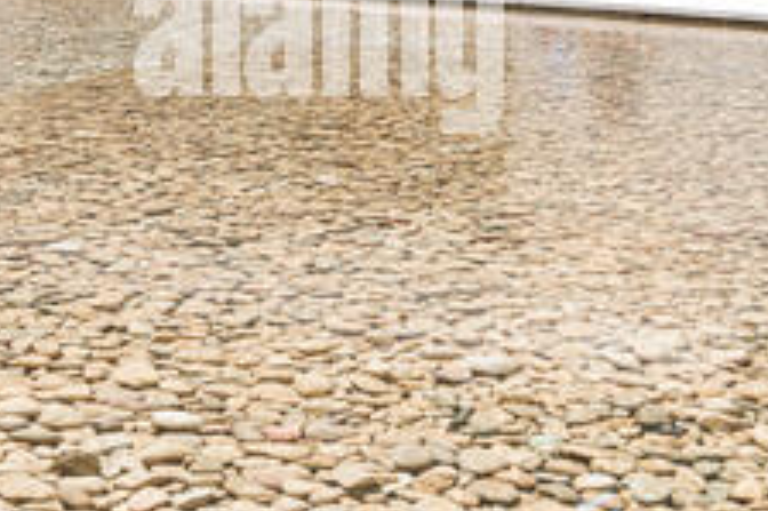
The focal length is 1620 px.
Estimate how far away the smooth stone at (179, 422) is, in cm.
316.8
